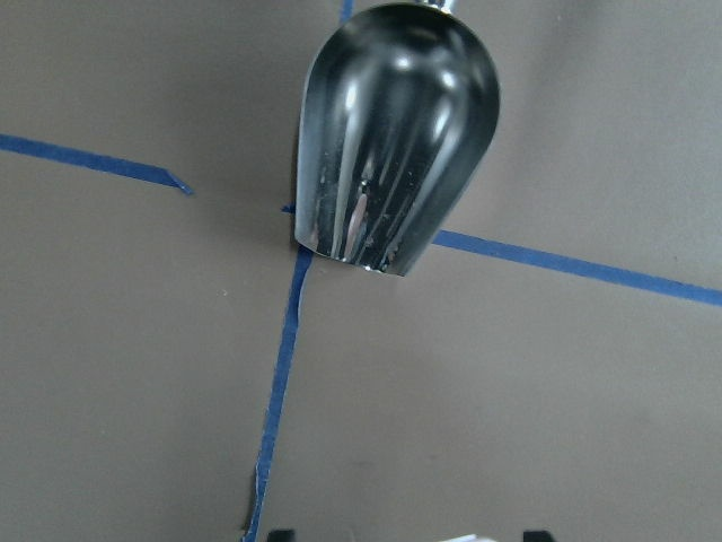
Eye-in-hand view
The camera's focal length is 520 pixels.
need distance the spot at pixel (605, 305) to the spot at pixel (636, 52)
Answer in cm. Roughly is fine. Approximately 15 centimeters
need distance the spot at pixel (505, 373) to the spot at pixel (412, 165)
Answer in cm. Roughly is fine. Approximately 15 centimeters
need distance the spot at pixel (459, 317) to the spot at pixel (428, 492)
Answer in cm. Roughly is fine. Approximately 13 centimeters
